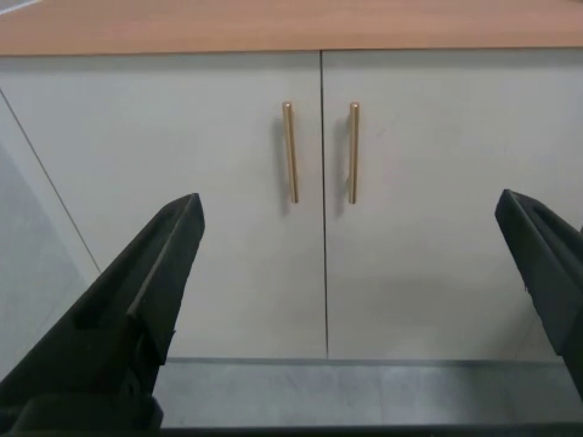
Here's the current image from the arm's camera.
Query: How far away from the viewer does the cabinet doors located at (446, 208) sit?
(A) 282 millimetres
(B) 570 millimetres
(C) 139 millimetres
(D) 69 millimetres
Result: B
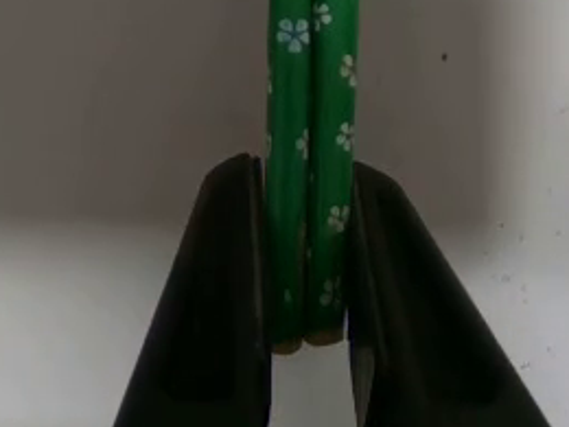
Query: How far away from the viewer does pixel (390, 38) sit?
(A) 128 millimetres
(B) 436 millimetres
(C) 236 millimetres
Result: A
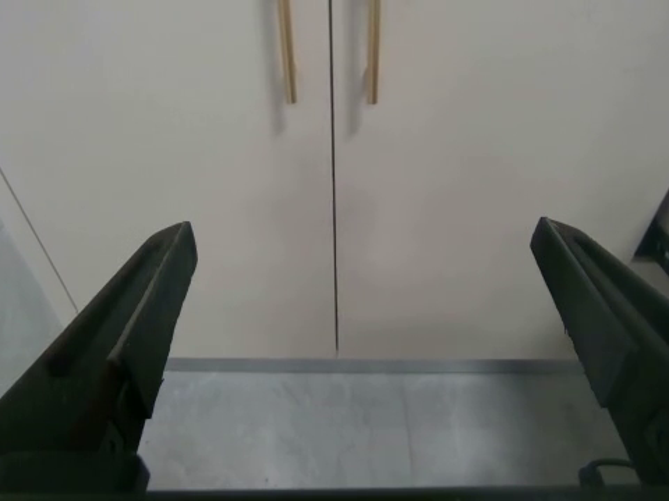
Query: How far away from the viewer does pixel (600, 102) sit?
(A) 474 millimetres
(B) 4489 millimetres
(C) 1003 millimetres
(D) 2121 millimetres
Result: A
